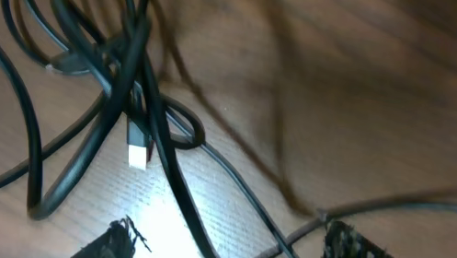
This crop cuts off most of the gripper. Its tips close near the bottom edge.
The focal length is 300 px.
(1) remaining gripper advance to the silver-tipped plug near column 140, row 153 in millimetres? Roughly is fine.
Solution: around 97 millimetres
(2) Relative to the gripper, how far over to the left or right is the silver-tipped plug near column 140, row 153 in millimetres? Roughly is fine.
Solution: left 52 millimetres
